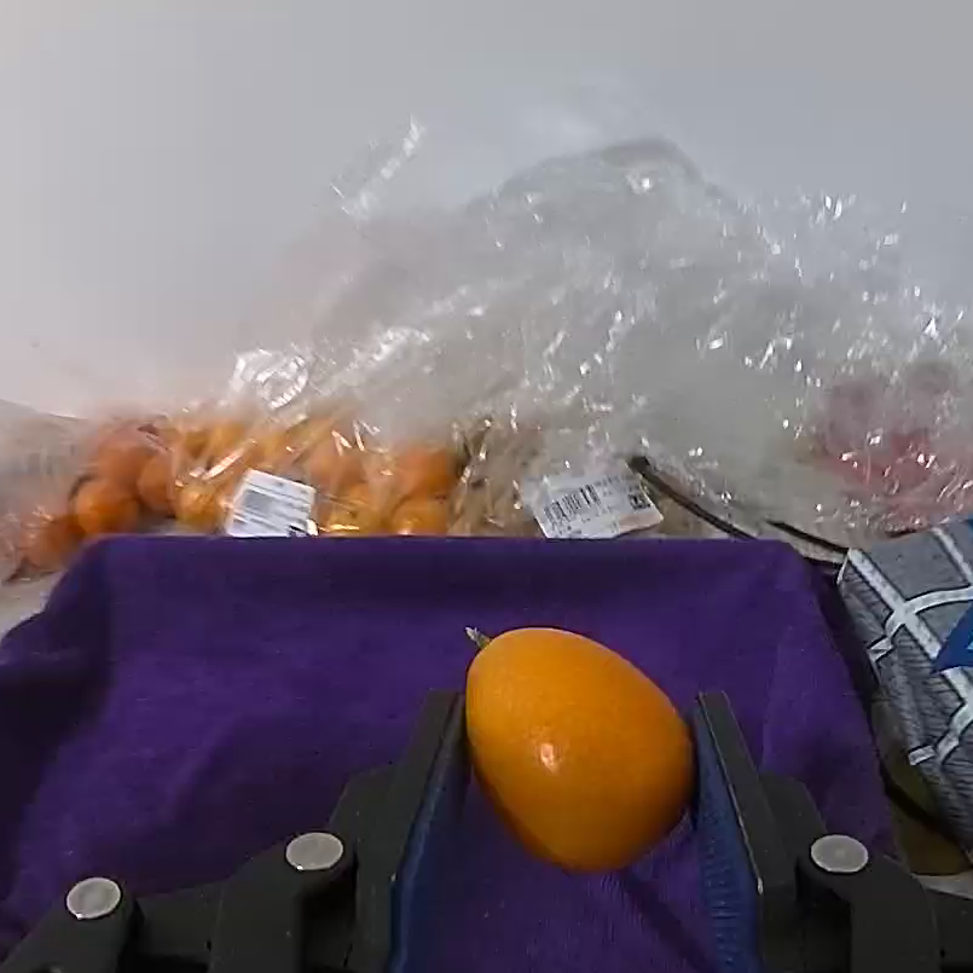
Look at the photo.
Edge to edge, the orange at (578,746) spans 2.9 centimetres.
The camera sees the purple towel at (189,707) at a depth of 27.5 centimetres.
